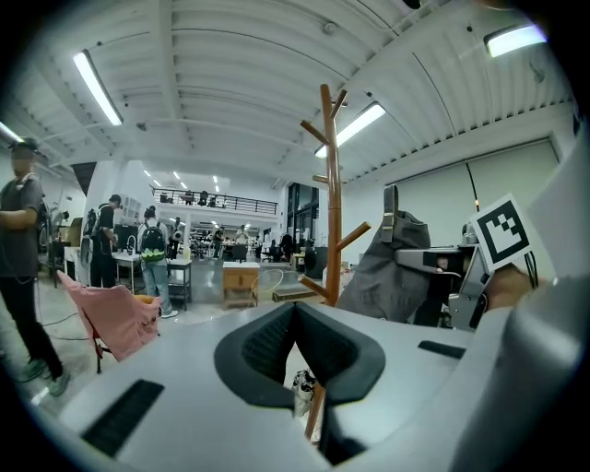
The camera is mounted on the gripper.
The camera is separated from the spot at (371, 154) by 2.612 meters.
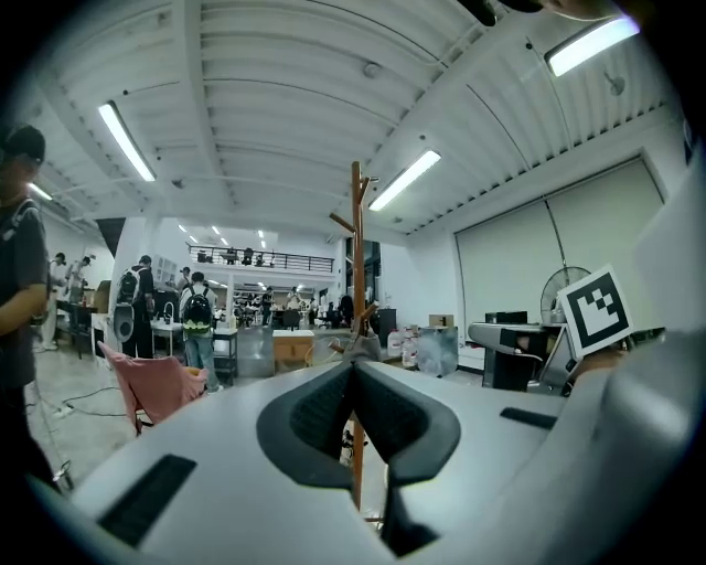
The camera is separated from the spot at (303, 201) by 2.933 meters.
